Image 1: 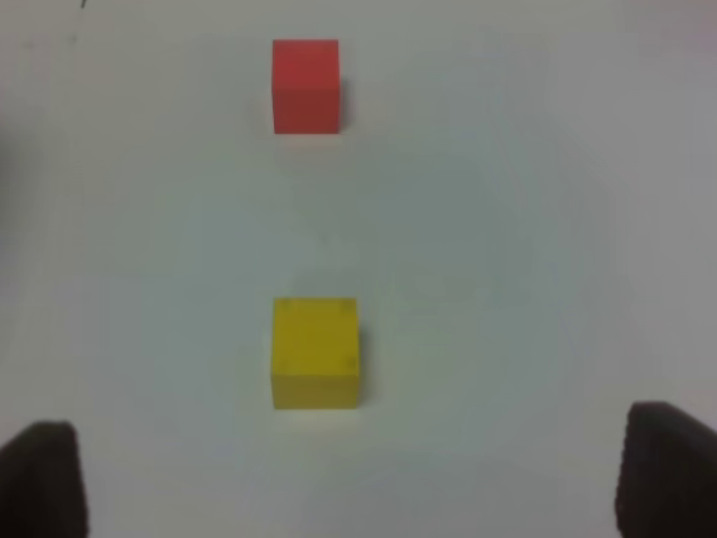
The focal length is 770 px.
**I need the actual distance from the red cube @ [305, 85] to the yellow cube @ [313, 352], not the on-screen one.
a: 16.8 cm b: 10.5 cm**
a

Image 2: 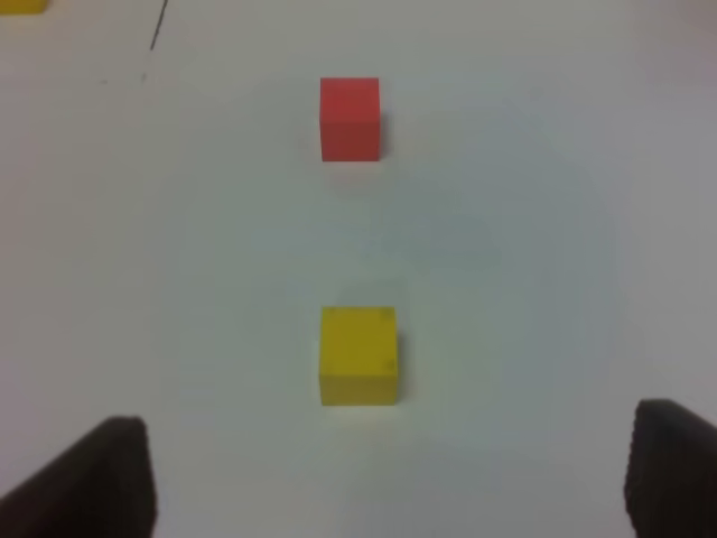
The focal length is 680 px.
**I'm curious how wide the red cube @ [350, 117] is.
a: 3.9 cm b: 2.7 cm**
a

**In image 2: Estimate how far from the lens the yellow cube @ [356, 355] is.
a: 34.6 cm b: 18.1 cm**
a

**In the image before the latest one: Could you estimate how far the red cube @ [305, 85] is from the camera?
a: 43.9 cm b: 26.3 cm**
a

